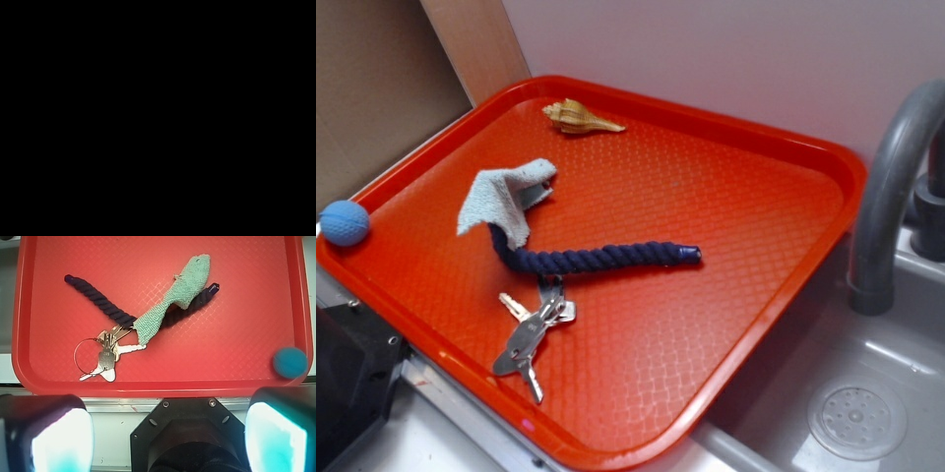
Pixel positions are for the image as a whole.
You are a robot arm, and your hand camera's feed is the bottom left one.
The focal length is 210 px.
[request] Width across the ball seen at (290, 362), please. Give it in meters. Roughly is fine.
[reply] 0.04 meters.
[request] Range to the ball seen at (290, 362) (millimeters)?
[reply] 259 millimeters.
